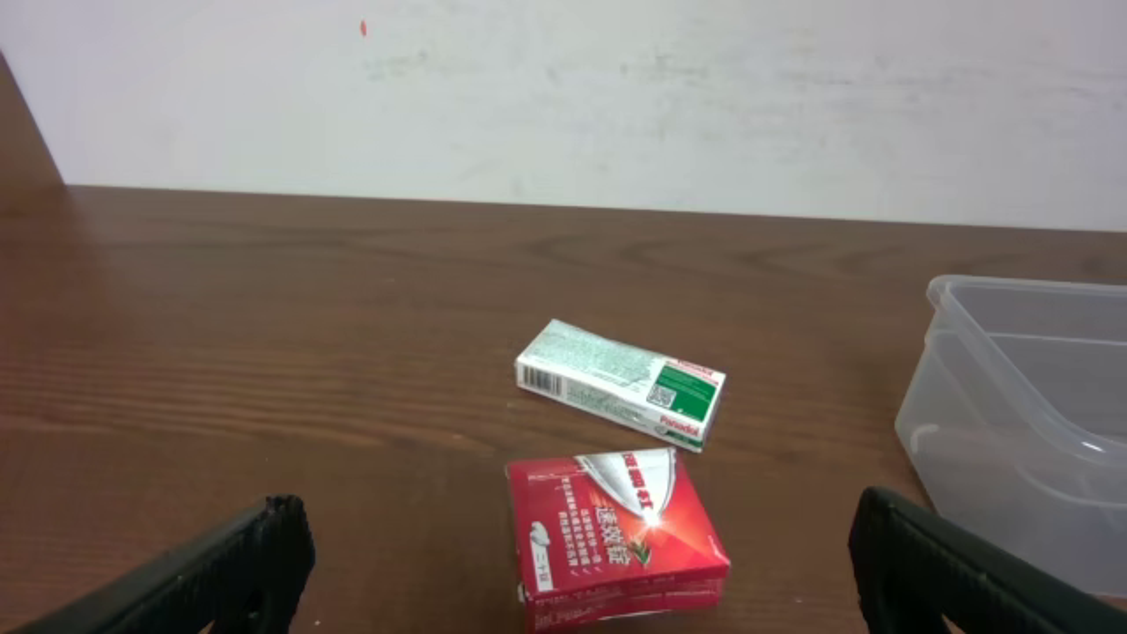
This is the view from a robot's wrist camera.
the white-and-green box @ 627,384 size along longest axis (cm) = 11.7
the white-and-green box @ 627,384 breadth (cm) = 4.7
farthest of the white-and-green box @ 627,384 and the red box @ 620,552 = white-and-green box
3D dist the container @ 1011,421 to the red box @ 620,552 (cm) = 17.3
